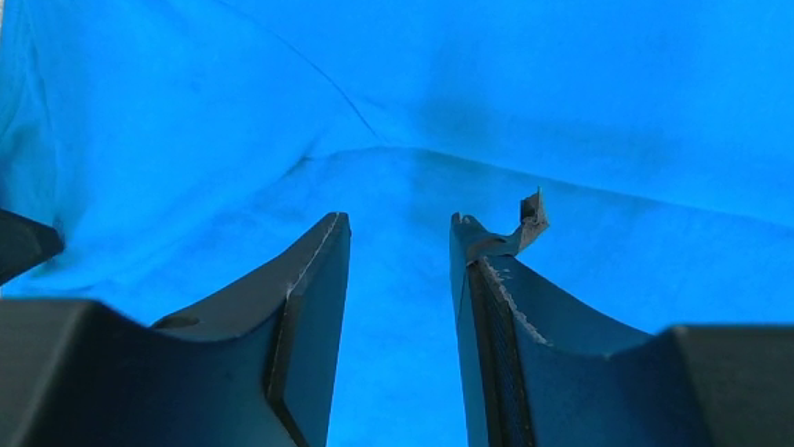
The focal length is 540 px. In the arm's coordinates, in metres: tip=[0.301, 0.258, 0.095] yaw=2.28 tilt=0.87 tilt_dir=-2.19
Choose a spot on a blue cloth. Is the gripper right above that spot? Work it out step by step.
Blue cloth: at (262, 35)
Spot straight below the gripper: (452, 202)
Gap right in the image ≈ -0.081 m
Gap up in the image ≈ 0.071 m
Image right, in the arm's axes = (cos(yaw), sin(yaw)) = (cos(2.28), sin(2.28)) = (-0.651, 0.759)
Image up, in the arm's axes = (-sin(yaw), cos(yaw)) = (-0.759, -0.651)
Move = gap right × image right + gap up × image up = -0.081 × (-0.651, 0.759) + 0.071 × (-0.759, -0.651) = (-0.001, -0.108) m
New position = tip + move = (0.301, 0.258) + (-0.001, -0.108) = (0.300, 0.150) m
Distance to move = √((-0.001)² + (-0.108)²) = 0.108 m
Lined up (within 0.02 m)? 0.108 ≥ 0.02, so no
